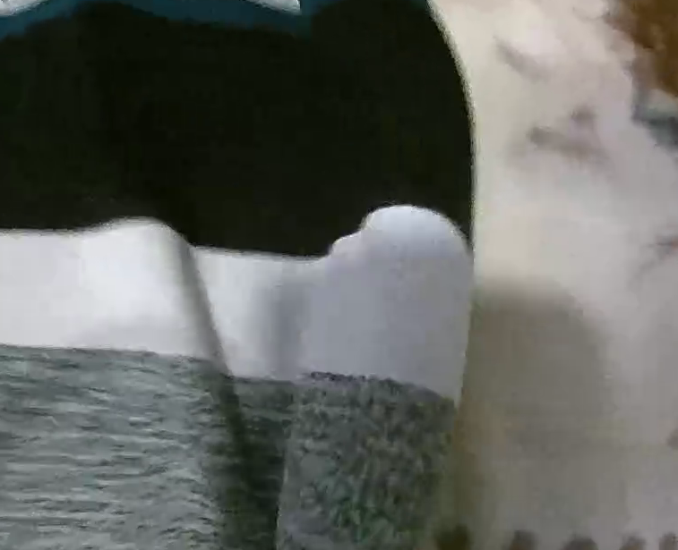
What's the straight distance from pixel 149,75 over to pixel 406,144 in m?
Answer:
0.064 m
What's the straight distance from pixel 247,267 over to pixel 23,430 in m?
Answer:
0.062 m
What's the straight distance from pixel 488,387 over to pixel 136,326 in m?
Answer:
0.076 m
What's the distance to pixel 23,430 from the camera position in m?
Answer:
0.105 m
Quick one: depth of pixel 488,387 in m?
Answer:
0.115 m
